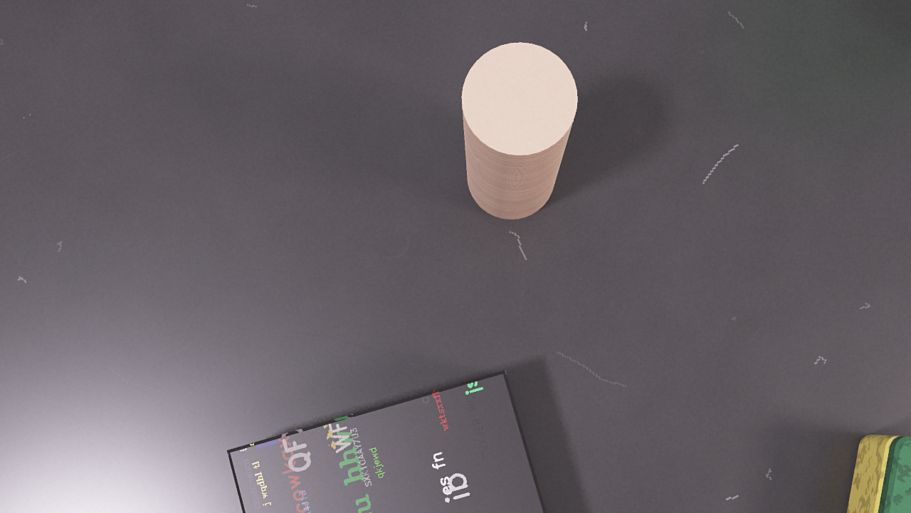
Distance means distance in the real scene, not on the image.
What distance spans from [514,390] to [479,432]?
1.26 inches

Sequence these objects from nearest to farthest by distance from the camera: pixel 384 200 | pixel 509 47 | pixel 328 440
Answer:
1. pixel 509 47
2. pixel 328 440
3. pixel 384 200

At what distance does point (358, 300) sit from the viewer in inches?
12.82

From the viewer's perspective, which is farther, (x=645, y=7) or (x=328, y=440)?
(x=645, y=7)

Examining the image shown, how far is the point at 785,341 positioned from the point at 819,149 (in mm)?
53

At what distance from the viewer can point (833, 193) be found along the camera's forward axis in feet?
1.071

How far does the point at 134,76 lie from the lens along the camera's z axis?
335 millimetres

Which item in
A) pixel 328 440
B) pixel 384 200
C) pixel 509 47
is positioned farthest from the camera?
pixel 384 200

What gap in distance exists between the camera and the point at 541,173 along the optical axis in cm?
27.4

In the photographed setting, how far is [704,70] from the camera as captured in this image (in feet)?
1.089

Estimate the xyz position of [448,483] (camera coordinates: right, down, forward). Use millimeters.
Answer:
(-2, 54, 290)

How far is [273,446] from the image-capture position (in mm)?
293

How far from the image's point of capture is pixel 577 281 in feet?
1.066

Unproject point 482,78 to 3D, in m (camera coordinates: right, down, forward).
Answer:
(0.006, -0.037, 0.251)

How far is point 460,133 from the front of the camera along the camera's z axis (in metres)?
0.331

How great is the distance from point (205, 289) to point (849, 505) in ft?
0.581

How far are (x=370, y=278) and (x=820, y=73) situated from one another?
0.439ft

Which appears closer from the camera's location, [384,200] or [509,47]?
[509,47]

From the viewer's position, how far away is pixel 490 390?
0.293 m

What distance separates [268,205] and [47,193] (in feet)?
0.199

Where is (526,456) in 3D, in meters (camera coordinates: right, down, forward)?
(0.017, 0.048, 0.291)

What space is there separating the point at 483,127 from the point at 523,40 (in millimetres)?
92
